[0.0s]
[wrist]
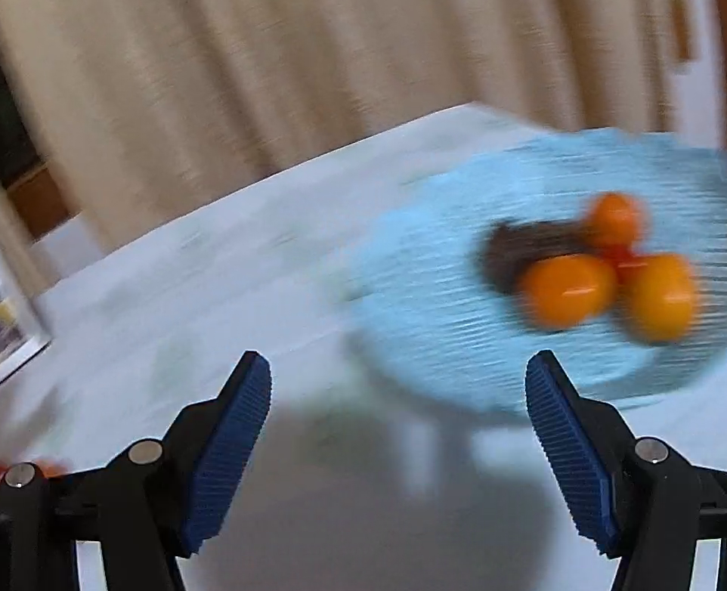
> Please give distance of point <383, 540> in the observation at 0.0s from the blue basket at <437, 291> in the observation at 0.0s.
It's about 13.8 cm.
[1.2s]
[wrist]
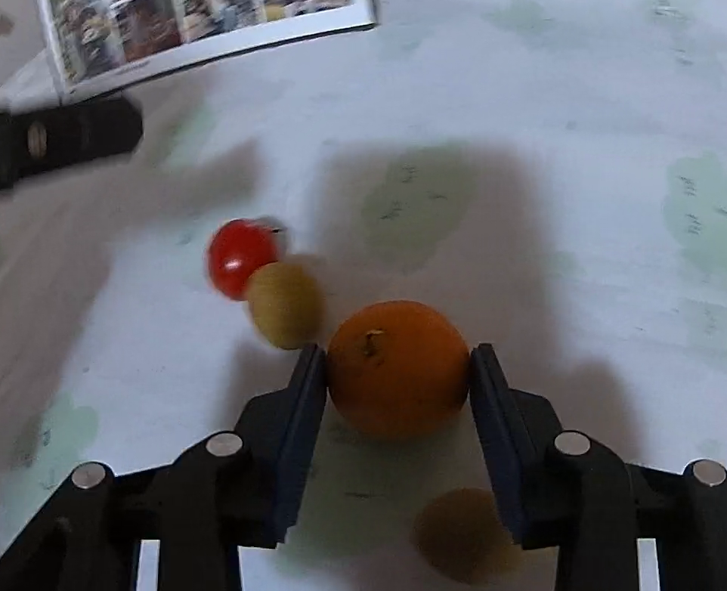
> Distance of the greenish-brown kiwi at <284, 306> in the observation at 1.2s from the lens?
About 14.0 cm.
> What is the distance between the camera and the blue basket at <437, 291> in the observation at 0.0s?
Close to 25.7 cm.
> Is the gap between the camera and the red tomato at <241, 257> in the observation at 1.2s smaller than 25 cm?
yes
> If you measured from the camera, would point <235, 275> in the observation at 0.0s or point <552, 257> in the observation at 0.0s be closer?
Looks like point <552, 257> in the observation at 0.0s.
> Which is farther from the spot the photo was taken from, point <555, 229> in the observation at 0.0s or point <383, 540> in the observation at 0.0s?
Point <555, 229> in the observation at 0.0s, by depth.
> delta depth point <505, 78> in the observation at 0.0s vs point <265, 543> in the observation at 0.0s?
56.7 cm more distance.
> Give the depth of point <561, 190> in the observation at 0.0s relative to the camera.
Roughly 27.6 cm from the viewpoint.
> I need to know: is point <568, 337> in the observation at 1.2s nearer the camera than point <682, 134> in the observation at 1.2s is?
yes
